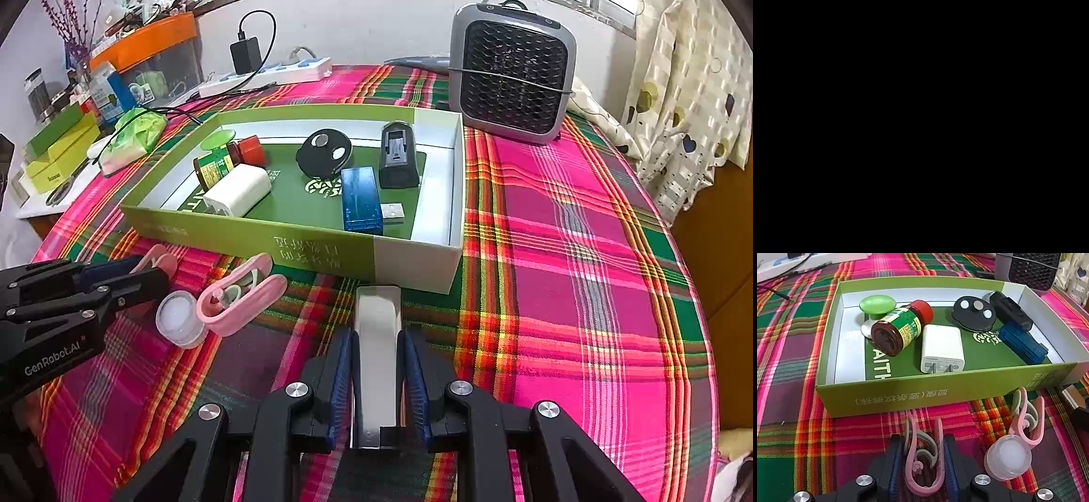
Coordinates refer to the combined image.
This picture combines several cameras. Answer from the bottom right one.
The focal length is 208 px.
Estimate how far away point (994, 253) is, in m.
0.387
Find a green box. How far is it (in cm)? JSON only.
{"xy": [921, 394], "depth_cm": 13.0}
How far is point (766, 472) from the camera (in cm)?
10.3
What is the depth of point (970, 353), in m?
0.183
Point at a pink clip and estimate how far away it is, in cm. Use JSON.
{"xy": [923, 461], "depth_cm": 12.4}
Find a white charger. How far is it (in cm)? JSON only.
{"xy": [942, 350], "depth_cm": 15.3}
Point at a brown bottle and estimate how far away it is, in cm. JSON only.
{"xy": [901, 330], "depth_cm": 15.3}
